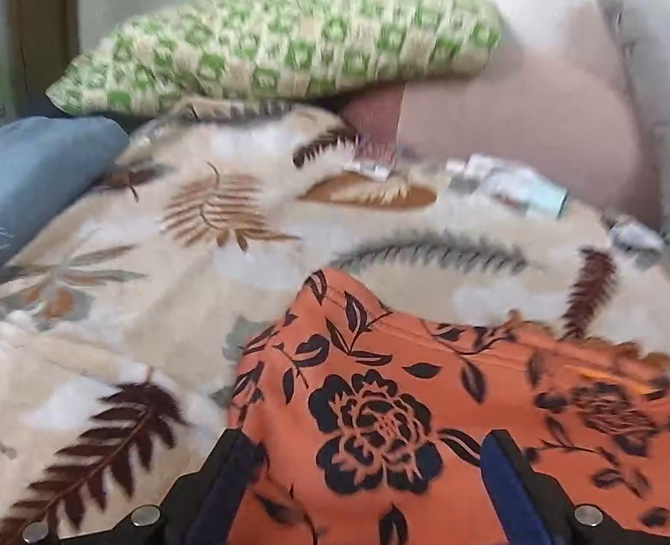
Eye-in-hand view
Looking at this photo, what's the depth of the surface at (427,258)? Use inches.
14.8 in.
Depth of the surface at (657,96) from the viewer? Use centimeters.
42.6 cm.
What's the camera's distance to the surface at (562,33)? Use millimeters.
635 mm.
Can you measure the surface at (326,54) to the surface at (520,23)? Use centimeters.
48.9 cm.
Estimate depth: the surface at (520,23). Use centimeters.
66.0 cm.
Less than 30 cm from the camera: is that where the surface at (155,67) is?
No.
